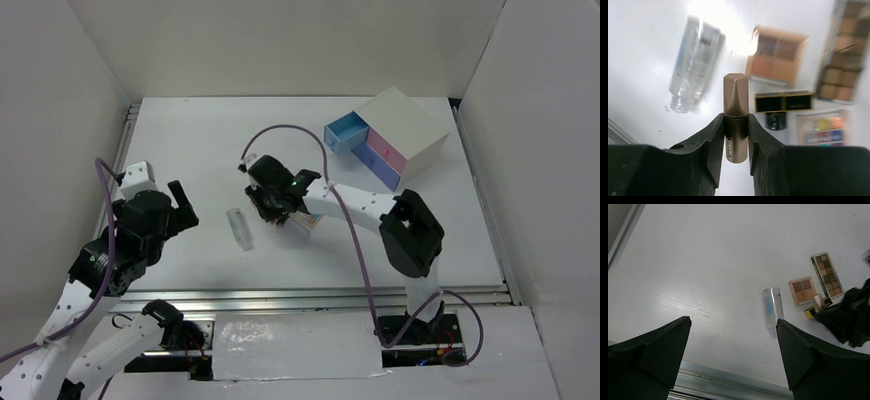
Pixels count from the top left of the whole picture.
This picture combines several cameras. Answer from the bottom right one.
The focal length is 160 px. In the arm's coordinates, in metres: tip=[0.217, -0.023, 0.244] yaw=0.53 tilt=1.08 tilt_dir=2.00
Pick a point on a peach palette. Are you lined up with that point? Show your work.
Peach palette: at (805, 290)
Spot straight below the gripper: (719, 328)
Error right in the image ~ 0.224 m
Error up in the image ~ 0.103 m
Image right, in the arm's axes = (cos(yaw), sin(yaw)) = (cos(0.53), sin(0.53)) = (0.863, 0.506)
Image up, in the arm's axes = (-sin(yaw), cos(yaw)) = (-0.506, 0.863)
Move = error right * image right + error up * image up = 0.224 * (0.863, 0.506) + 0.103 * (-0.506, 0.863) = (0.141, 0.202) m
New position = tip + move = (0.217, -0.023) + (0.141, 0.202) = (0.358, 0.179) m
Distance to move = sqrt(0.141**2 + 0.202**2) = 0.246 m
Lined up (within 0.02 m)? 0.246 >= 0.02, so no
